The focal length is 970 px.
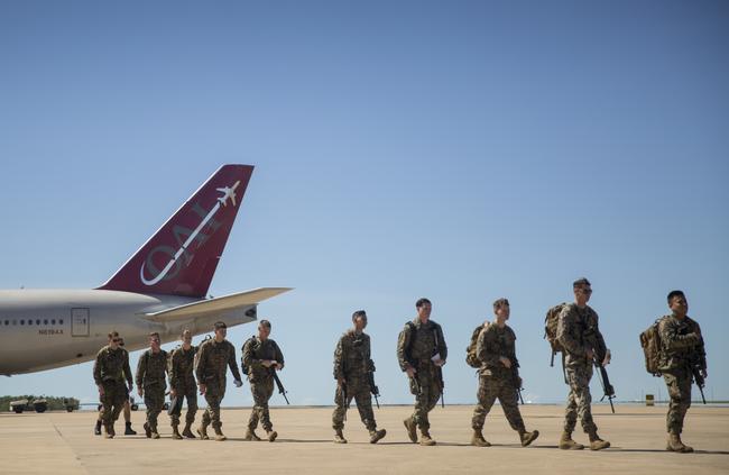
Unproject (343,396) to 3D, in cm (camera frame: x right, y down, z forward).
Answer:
(-34, 258, 1580)

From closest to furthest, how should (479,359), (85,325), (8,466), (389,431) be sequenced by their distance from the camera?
(8,466)
(479,359)
(389,431)
(85,325)

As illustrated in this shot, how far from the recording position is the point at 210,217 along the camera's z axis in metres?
37.6

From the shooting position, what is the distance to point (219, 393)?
18.1m

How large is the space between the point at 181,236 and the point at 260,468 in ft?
88.2

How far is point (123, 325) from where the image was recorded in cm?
3509

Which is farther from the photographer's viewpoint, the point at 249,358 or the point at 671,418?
the point at 249,358

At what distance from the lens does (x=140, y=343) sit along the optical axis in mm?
35969

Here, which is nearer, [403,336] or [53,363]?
[403,336]

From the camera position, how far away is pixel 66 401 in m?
41.8

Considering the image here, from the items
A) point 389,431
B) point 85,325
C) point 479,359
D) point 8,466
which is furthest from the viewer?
point 85,325

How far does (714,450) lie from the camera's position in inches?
513

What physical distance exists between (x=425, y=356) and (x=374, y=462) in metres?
3.48

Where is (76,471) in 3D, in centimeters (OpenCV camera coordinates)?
(-332, 269, 1123)

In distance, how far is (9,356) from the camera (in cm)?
3538

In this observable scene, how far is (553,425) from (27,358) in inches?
859

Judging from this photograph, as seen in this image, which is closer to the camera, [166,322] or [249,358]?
[249,358]

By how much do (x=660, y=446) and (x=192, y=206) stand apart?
86.2ft

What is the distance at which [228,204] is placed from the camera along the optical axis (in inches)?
1495

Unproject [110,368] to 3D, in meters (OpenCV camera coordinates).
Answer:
(-5.20, 2.69, 19.94)

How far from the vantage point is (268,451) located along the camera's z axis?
14047 millimetres

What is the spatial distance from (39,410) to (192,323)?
9089 mm

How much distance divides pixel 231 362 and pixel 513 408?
19.4 feet
